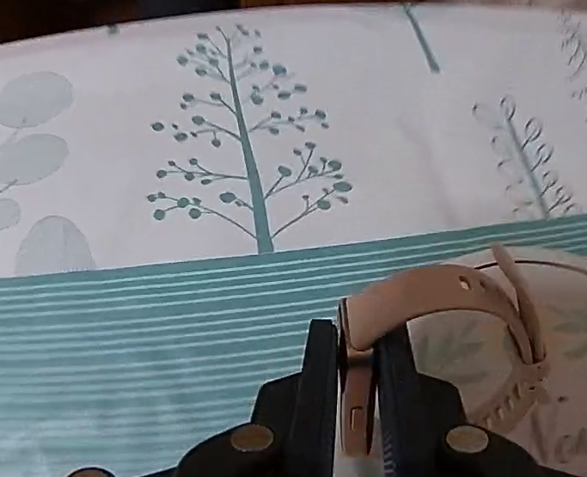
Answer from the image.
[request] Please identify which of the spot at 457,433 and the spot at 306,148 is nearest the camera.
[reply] I'd say the spot at 457,433.
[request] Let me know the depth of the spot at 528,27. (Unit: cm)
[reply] 27.9 cm.
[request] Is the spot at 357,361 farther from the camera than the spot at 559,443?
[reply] no
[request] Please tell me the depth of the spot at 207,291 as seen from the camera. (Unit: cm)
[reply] 20.1 cm from the camera.
